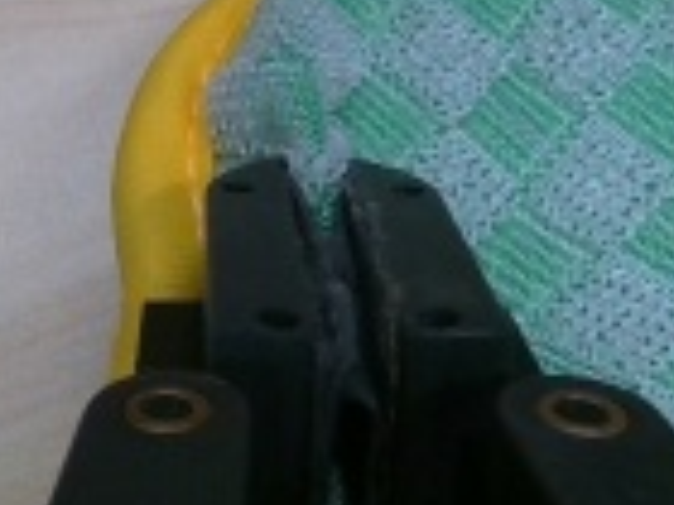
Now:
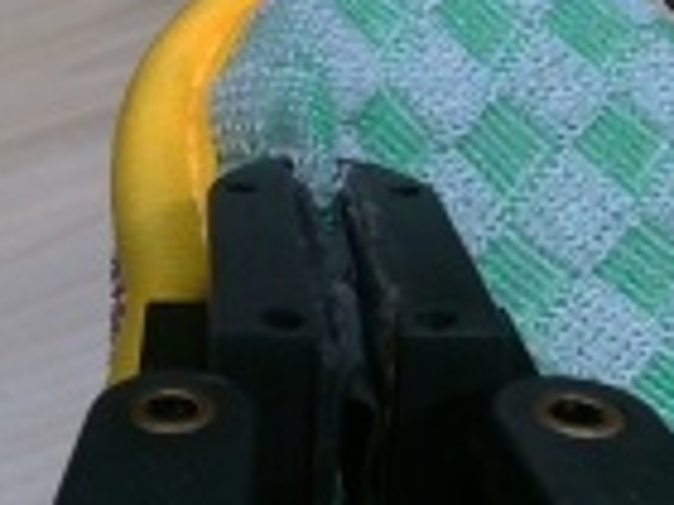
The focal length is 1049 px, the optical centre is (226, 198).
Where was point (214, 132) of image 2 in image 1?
moved
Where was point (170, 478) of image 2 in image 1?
on the gripper
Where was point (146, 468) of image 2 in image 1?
on the gripper
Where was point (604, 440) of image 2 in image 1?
on the gripper
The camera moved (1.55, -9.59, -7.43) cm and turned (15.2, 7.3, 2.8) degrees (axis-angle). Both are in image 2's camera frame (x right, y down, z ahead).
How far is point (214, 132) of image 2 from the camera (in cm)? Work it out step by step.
In image 1: it moved, so can't triangulate
Estimated depth ≈ 12.8 cm
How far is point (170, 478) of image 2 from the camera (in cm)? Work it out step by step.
In image 1: it moves with the camera, so can't triangulate
Estimated depth ≈ 6.4 cm
